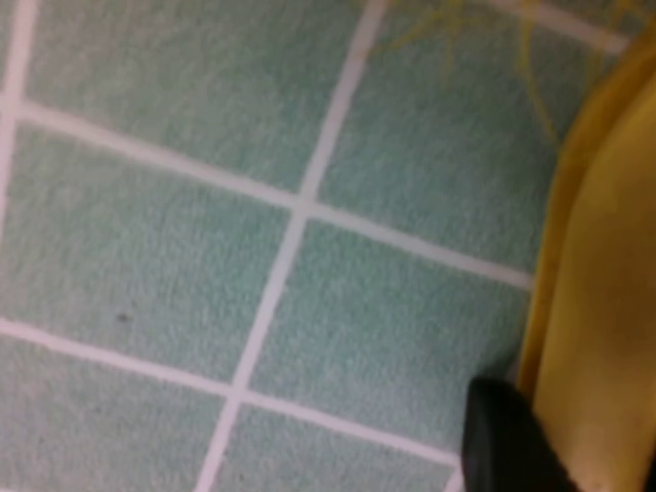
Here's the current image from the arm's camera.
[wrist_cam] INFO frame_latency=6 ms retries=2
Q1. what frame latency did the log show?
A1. The log shows a frame latency of 6 ms.

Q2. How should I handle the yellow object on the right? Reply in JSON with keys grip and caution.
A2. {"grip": "hold the smooth solid part with light, even pressure", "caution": "keep the thin loose strands clear of the fingers"}

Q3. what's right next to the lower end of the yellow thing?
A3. a black gripper finger

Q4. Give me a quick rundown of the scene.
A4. A close, slightly blurry view of a green surface with pale grid lines. A smooth yellow object comes in from the right, with thin yellow strands near the top. Part of a black gripper shows at the bottom right.

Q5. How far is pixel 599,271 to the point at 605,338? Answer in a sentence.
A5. The distance from pixel 599,271 to the point at 605,338 is 0.5 inches.

